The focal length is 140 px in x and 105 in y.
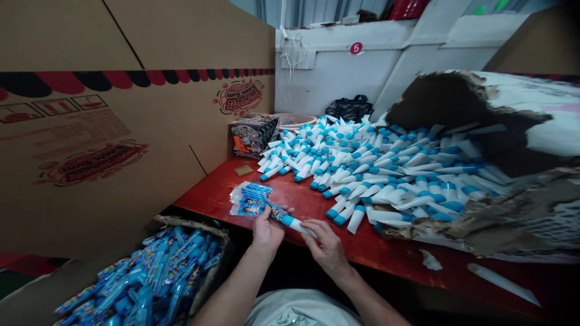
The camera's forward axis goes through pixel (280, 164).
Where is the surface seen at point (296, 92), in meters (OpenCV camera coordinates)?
(0.093, -0.548, 0.825)

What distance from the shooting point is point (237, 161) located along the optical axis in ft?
2.169

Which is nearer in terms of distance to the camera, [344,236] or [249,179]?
[344,236]

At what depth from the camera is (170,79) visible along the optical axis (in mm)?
334

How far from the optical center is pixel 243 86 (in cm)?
59.5

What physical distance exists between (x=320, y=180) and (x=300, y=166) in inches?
4.32

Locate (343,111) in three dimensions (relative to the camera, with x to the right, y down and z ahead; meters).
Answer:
(0.327, -0.363, 0.743)

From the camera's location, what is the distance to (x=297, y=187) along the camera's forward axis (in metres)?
0.528

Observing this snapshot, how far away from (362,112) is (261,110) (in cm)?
53.7

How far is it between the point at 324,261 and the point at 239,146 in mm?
586

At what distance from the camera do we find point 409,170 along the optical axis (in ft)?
1.592

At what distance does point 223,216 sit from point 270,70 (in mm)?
944

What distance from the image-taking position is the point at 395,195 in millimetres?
418

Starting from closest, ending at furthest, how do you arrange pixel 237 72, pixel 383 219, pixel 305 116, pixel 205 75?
1. pixel 383 219
2. pixel 205 75
3. pixel 237 72
4. pixel 305 116

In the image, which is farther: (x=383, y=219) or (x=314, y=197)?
(x=314, y=197)

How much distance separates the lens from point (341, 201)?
45.7 centimetres

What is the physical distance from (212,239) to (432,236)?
0.591 meters

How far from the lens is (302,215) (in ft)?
1.415

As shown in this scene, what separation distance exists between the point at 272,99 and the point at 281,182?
734 mm

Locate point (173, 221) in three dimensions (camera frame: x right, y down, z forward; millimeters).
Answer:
(-364, 259, 488)

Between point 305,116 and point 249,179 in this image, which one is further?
point 305,116

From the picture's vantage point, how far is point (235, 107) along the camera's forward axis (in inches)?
23.49

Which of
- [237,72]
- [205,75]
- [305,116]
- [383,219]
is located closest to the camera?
[383,219]
